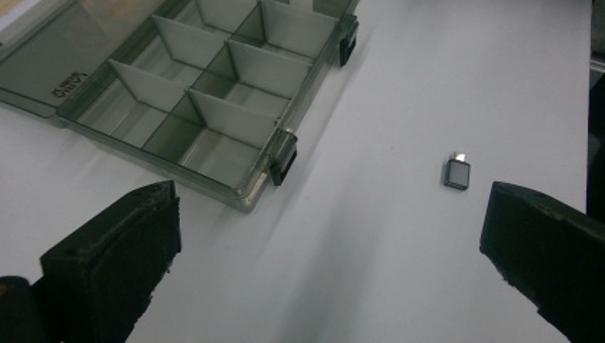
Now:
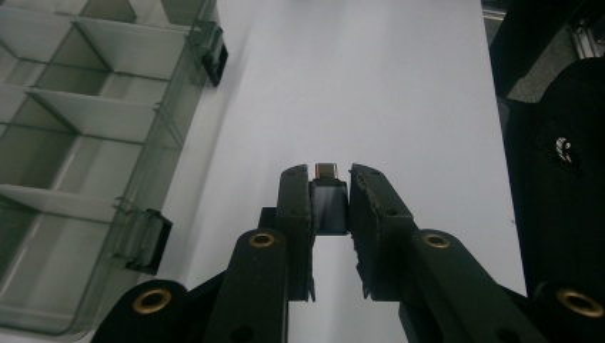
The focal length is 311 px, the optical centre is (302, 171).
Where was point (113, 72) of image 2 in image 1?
[267, 43]
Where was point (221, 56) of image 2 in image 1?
[353, 44]
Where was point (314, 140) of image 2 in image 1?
[413, 121]
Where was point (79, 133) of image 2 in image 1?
[238, 80]
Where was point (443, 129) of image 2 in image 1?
[529, 135]
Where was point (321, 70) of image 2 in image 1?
[428, 70]
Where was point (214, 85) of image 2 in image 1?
[341, 65]
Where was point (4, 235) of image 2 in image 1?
[188, 133]
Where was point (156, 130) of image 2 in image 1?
[307, 81]
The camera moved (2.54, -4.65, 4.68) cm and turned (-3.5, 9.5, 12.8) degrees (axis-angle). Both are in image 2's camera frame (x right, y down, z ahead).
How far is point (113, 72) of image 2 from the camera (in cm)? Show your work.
In image 1: (267, 43)
Lens distortion: small
With the camera's turn undone = (267, 43) rotated by (3.5, -9.5, -12.8) degrees = (180, 32)
Disparity in x = 180 - 113 = 67 px
Pixels from centre = 180 - 302 = -122 px
Depth = (focal length * move right - pixels from centre * move ahead) / disparity = (311 * 2.54 - (-122) * 4.68) / 67 = (789.94 - (-570.96)) / 67 = 1360.9 / 67 = 20.3 cm
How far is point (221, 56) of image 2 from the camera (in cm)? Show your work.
In image 1: (353, 44)
Lens distortion: small
With the camera's turn undone = (353, 44) rotated by (3.5, -9.5, -12.8) degrees = (270, 20)
Disparity in x = 270 - 221 = 49 px
Pixels from centre = 270 - 302 = -32 px
Depth = (focal length * move right - pixels from centre * move ahead) / disparity = (311 * 2.54 - (-32) * 4.68) / 49 = (789.94 - (-149.76)) / 49 = 939.7 / 49 = 19.2 cm
